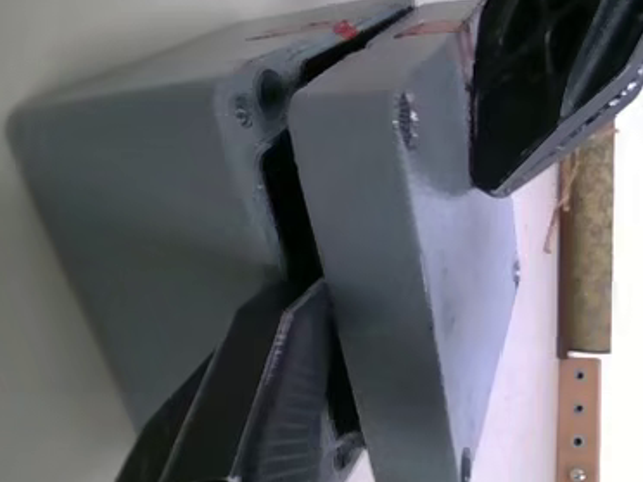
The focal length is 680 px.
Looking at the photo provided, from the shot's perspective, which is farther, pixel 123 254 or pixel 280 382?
pixel 123 254

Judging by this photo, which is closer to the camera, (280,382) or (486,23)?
(280,382)

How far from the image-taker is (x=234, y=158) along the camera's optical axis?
8.9cm

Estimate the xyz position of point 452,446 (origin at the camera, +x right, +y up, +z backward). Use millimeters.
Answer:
(20, -31, -100)

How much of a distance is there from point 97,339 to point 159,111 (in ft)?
0.14

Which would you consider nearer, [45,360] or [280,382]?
[280,382]

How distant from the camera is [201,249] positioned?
3.76 inches

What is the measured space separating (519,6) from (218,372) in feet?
0.25

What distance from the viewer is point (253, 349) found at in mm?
74

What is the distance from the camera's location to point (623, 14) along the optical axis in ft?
0.33

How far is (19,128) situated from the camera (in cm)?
10.2

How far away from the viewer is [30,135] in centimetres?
10.1

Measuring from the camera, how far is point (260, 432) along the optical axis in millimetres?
64

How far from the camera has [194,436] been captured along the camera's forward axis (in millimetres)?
64

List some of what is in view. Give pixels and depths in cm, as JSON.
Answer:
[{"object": "box", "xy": [139, 211], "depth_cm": 9.8}]

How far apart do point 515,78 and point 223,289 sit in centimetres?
5.7

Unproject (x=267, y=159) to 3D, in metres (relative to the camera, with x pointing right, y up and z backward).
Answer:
(-0.007, 0.011, -0.094)
